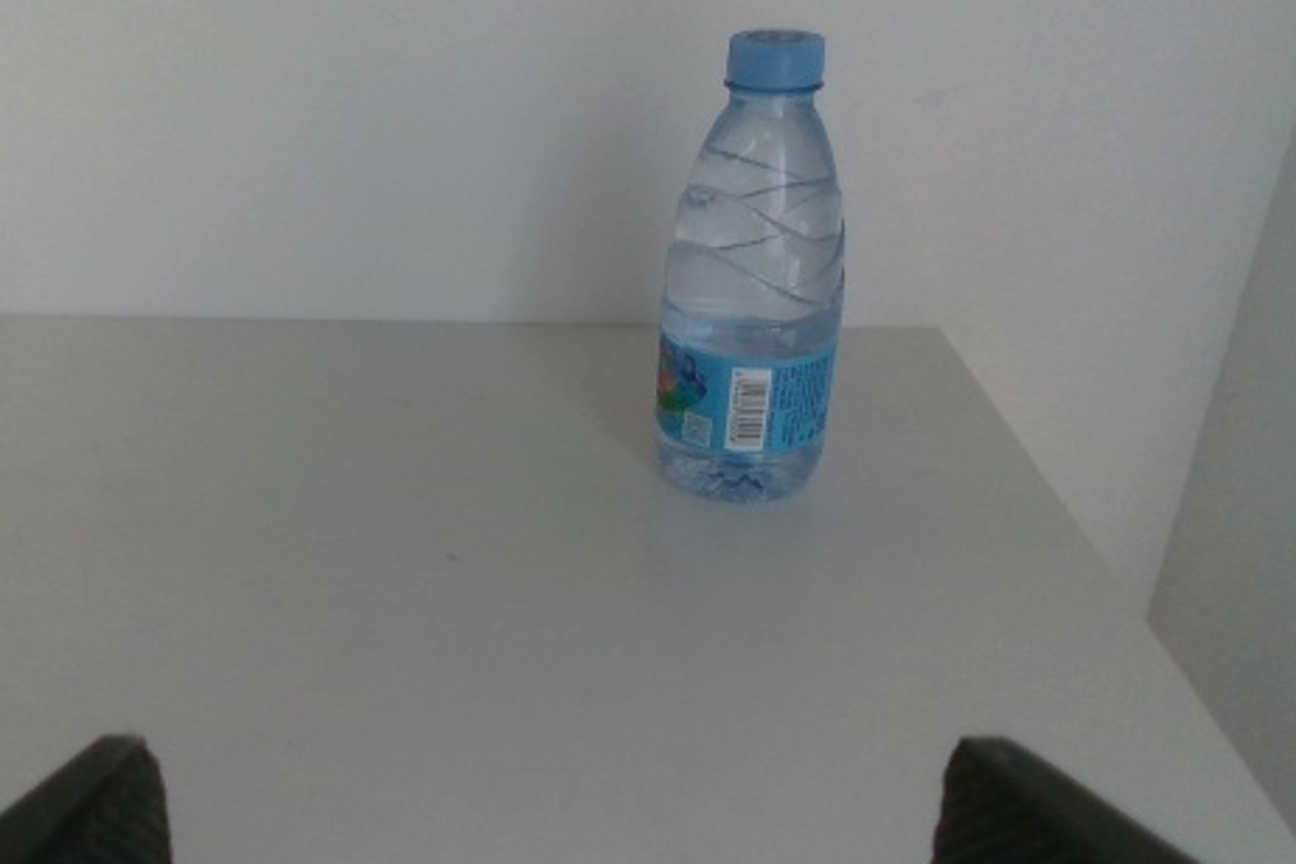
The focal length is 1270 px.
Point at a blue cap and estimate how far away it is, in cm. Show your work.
Pixel: (775, 60)
Edge pixels: (727, 61), (823, 61)
Apparent size = 823 - 727 = 96 px
Physical size ≈ 3.1 cm
Distance = focal length × physical size / apparent size = 1270 × 3.1 / 96 = 41.0 cm
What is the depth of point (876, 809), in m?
0.345
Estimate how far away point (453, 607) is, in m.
0.427
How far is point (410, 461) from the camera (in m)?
0.519
